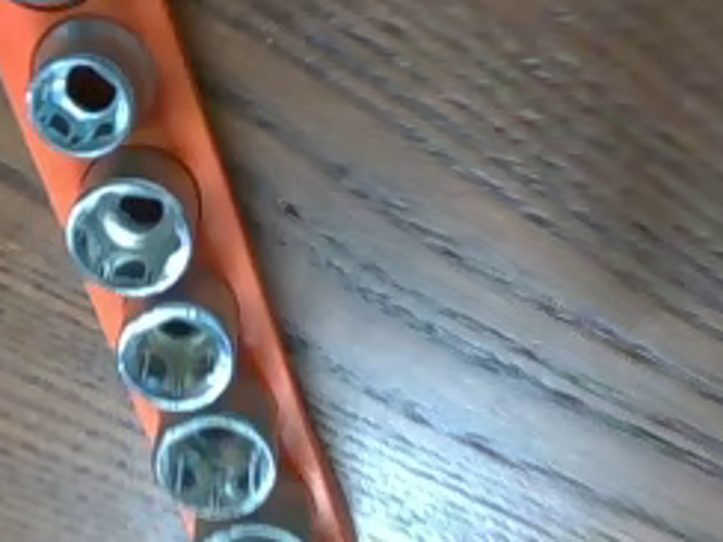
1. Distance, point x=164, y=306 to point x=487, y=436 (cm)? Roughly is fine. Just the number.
5
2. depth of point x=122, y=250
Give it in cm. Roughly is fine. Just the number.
9
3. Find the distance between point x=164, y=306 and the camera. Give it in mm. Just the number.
94
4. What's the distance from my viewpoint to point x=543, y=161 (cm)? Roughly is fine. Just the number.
11
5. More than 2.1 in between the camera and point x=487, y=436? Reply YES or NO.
YES
